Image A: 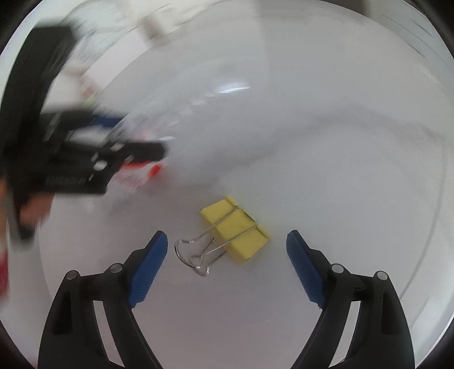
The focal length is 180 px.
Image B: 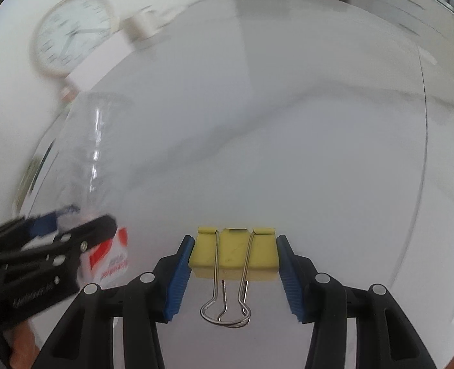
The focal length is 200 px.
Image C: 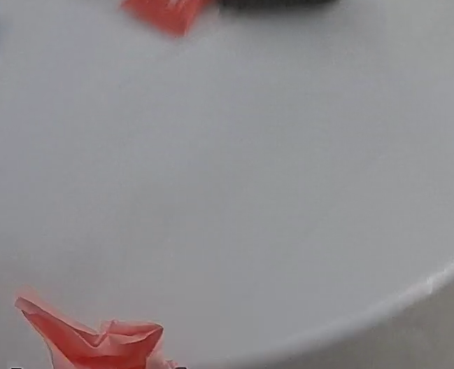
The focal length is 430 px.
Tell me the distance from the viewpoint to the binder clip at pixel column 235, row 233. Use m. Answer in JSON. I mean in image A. {"estimate_m": 0.130}
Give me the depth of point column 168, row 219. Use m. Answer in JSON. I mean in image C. {"estimate_m": 0.226}
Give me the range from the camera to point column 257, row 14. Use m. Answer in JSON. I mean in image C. {"estimate_m": 0.312}
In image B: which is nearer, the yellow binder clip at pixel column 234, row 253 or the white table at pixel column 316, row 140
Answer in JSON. {"estimate": "yellow binder clip"}
